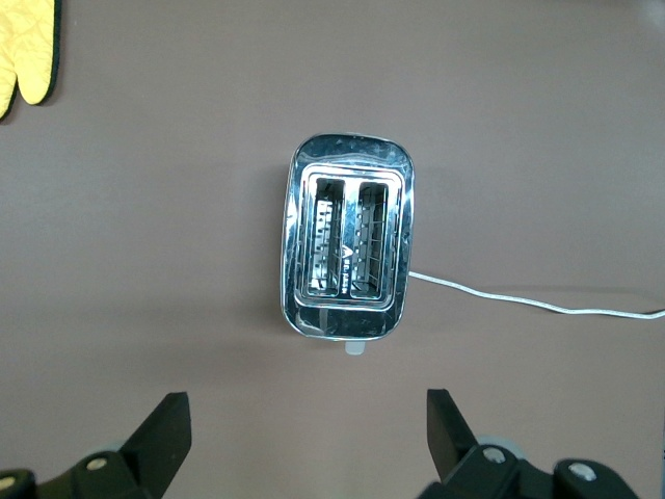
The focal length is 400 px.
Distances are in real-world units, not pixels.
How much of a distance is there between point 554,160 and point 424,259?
0.280 m

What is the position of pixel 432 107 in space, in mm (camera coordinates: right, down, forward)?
(161, -236, 660)

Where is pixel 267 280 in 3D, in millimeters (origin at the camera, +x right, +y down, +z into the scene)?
(-110, 47, 655)

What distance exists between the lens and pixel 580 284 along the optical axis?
0.692 metres

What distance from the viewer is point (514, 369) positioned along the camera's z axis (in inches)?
27.23

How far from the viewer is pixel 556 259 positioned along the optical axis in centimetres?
68.7

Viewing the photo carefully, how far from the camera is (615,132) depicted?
68.4 centimetres

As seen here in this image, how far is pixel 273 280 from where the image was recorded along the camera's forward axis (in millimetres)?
656

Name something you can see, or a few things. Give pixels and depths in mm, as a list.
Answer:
- toaster [346, 250]: 480 mm

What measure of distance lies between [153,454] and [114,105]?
651mm

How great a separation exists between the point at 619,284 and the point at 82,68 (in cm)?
95.8

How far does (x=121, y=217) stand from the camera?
2.074ft

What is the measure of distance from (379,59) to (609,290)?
559 mm

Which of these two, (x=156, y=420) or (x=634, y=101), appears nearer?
(x=156, y=420)

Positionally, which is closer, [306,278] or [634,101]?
[306,278]

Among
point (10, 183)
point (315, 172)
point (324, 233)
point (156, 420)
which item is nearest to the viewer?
point (156, 420)

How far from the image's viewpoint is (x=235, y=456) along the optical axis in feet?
2.184

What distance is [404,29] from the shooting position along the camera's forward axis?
0.650 m
